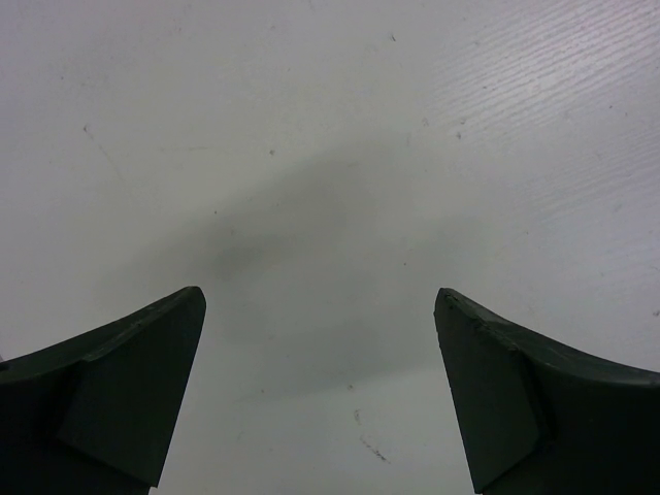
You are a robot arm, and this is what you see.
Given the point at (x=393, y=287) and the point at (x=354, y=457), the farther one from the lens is the point at (x=354, y=457).
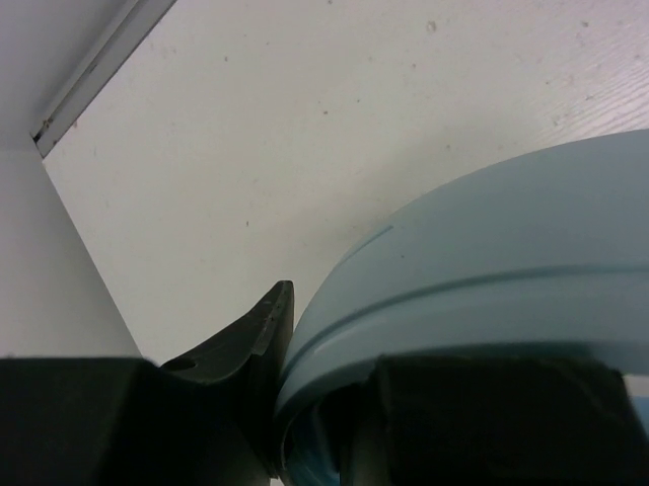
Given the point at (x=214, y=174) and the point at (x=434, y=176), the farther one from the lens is the point at (x=214, y=174).
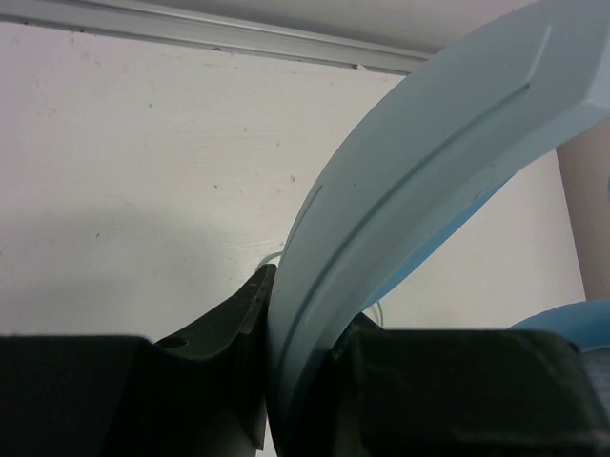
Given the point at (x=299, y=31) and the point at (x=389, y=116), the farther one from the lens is the point at (x=299, y=31).
